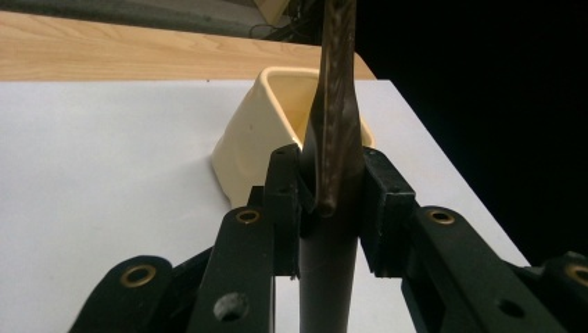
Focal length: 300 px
(1) What distance is the spot at pixel (336, 146) from the camera at? Answer in cm. A rough figure will do. Answer in a sentence.
Solution: That's 8 cm.
(2) Range to the utensil at pixel (333, 139)? Answer in cm. A rough figure will do. Tell me briefly.
Solution: About 8 cm.
(3) Give the depth of the spot at pixel (265, 33) relative to the camera. Answer in cm. A rough figure will do. Tell me briefly.
Solution: 178 cm, roughly.
(4) If I'm looking through this camera, how far away is the cup at pixel (278, 125)? Answer in cm. A rough figure will do. Tell me briefly.
Solution: Looks like 19 cm.
(5) The spot at pixel (372, 235) or the spot at pixel (52, 201): which one is nearer the camera? Answer in a sentence.
Solution: I'd say the spot at pixel (372, 235).
